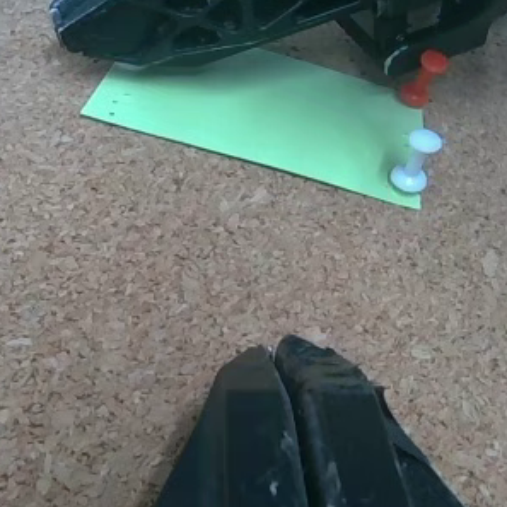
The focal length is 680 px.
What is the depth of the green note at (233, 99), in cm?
15.5
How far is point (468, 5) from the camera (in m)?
0.154
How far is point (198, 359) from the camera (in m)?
0.109
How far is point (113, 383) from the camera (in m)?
0.104
